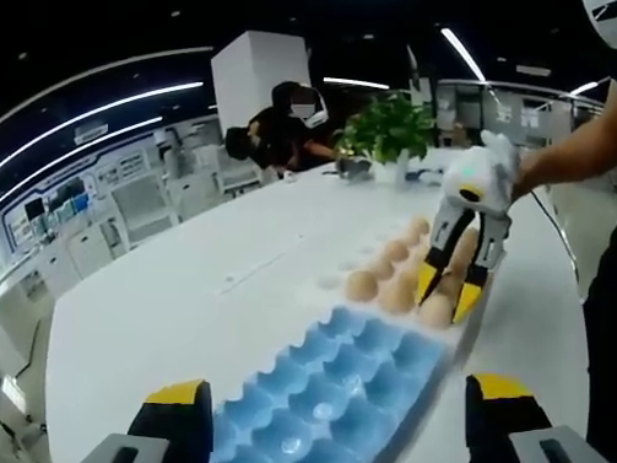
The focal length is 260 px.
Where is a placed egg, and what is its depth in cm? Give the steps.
Position in the image: (361, 285)
Edge pixels: (346, 286), (377, 286)
Size in the image = 377 - 346 = 31 px
Actual size: about 4.0 cm
Distance = focal length * actual size / size in the image = 260 * 4.0 / 31 = 33.5 cm
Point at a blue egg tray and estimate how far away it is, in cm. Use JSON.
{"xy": [308, 424], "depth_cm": 19.2}
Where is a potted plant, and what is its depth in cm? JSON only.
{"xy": [390, 132], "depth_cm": 76.3}
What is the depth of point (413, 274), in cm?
34.0
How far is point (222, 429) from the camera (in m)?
0.19
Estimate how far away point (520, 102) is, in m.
3.56
